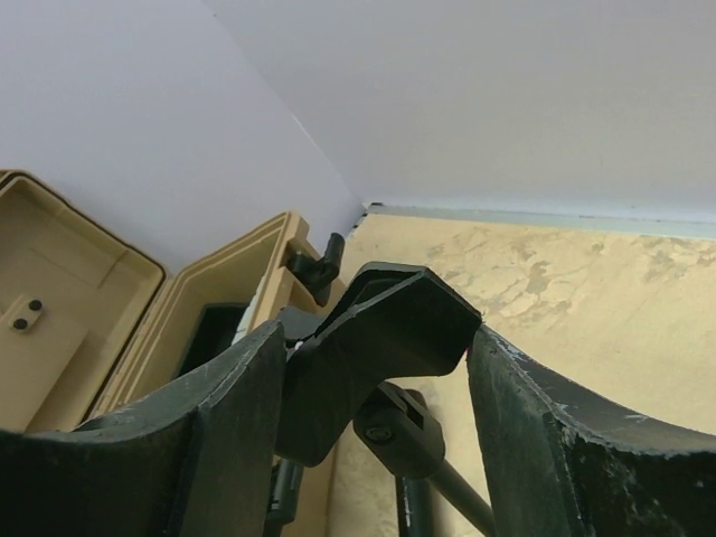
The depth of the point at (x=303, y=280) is 55.0 cm.
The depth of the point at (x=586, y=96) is 44.8 cm.
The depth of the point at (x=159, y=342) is 64.0 cm.
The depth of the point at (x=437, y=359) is 14.2 cm.
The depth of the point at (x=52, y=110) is 65.0 cm.
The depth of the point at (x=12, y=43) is 61.9 cm.
